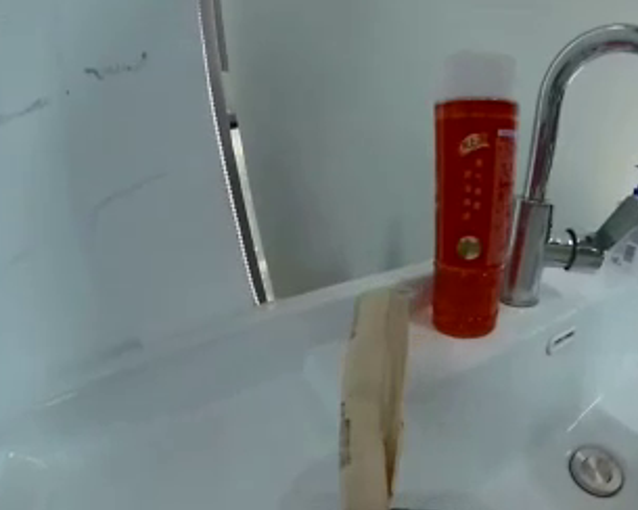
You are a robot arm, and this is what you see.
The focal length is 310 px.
<question>Find which of the long flat tan stick at (373,429) and the red bottle at (469,218) lies farther from the camera.</question>
<answer>the red bottle</answer>
<question>What's the distance to the surface at (423,427) from the camera position?</question>
<answer>~19.6 cm</answer>
<question>Estimate depth: the surface at (480,201).</question>
<answer>~20.3 cm</answer>
